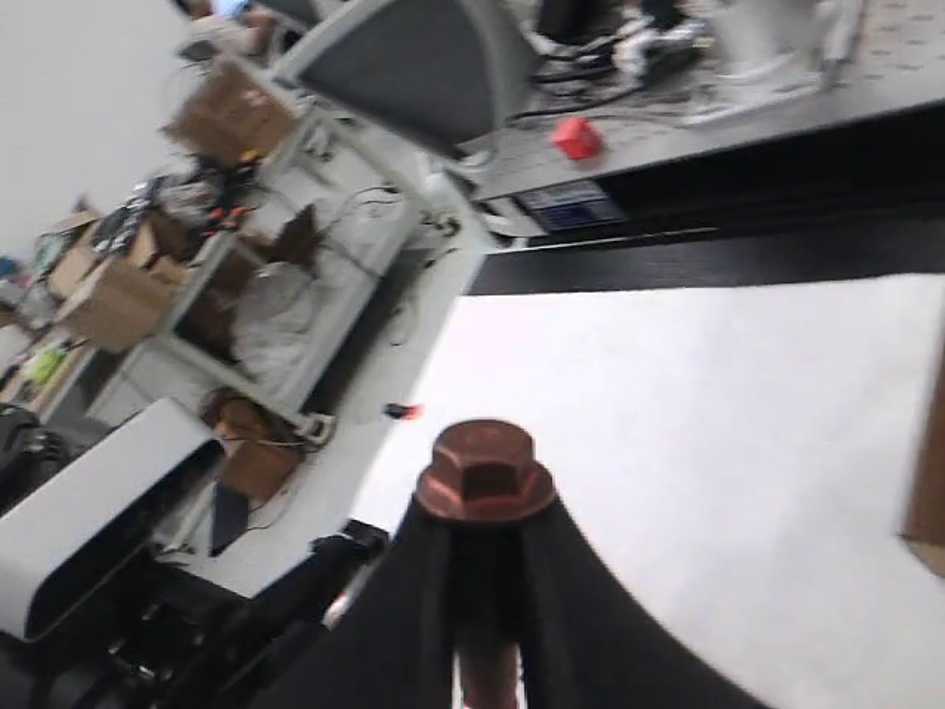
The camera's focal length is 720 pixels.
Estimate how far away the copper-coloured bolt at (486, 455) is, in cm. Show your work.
True size ≈ 1.4 cm
Endpoints: (486, 420), (486, 522)
Size in the image = 522 − 420 = 102 px
Depth = focal length × true size / size in the image = 720 × 1.4 / 102 = 9.9 cm
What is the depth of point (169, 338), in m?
2.31
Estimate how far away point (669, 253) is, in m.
0.56
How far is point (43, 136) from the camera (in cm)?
291.3
